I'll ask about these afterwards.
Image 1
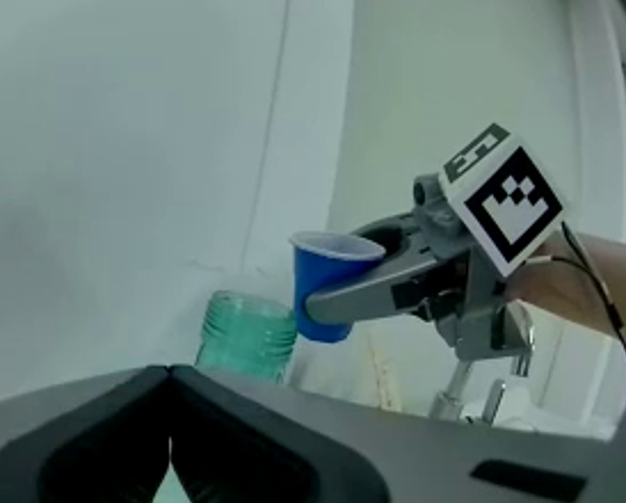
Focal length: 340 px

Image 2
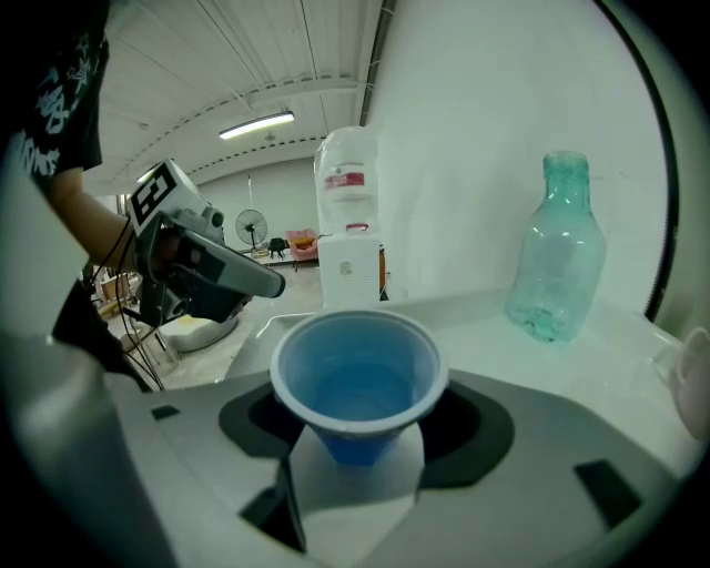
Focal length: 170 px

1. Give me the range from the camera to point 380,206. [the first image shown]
about 0.685 meters
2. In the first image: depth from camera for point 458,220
about 0.244 meters
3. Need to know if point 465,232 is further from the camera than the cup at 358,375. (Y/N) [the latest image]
Y
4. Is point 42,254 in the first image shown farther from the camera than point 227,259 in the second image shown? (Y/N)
Y
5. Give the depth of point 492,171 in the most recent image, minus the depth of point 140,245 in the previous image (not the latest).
0.049 meters
